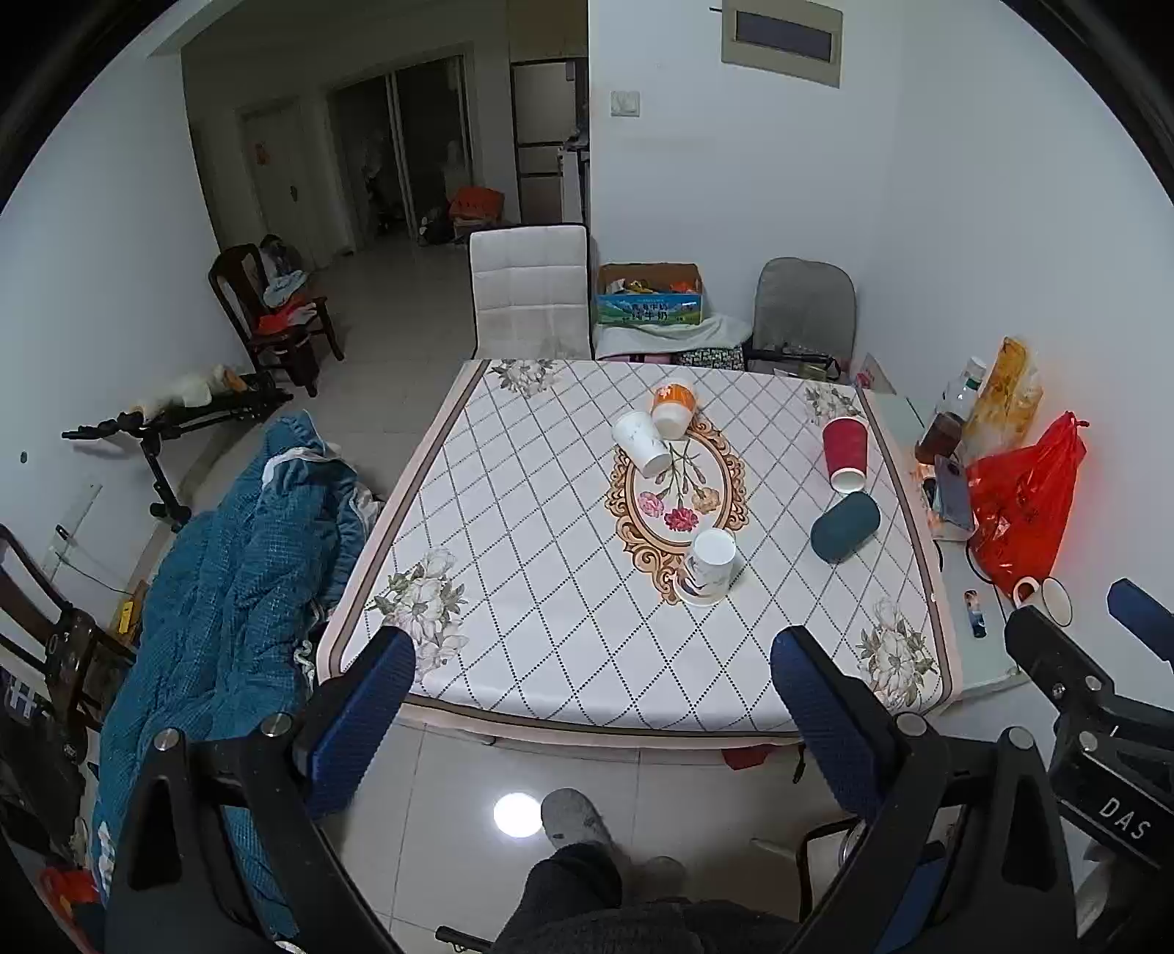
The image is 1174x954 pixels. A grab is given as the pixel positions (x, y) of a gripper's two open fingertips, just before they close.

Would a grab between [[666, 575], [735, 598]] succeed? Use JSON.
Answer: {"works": false, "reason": "slips"}

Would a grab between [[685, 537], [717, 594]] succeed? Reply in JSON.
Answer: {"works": true}

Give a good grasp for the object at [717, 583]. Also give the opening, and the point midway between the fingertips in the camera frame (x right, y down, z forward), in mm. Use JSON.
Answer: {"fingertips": [[678, 555], [737, 575]], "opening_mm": 76, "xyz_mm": [140, 81, 524]}

